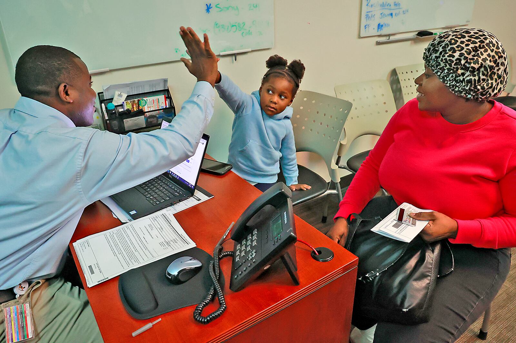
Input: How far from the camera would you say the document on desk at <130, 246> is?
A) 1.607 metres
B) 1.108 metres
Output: B
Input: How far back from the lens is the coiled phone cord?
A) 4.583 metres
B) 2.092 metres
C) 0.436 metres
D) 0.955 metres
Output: D
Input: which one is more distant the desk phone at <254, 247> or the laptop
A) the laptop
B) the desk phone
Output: A
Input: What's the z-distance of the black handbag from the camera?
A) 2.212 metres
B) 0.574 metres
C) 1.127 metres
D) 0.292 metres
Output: C
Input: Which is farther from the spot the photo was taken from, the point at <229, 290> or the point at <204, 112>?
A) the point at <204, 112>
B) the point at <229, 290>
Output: A
